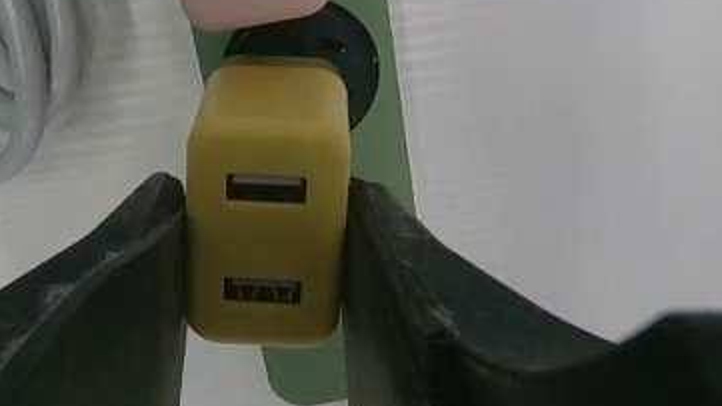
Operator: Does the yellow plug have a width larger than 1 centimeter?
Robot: Yep.
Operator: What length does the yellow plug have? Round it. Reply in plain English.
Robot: close to 5 centimeters
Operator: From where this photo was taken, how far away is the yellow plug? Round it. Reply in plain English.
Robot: I'd say 12 centimeters.
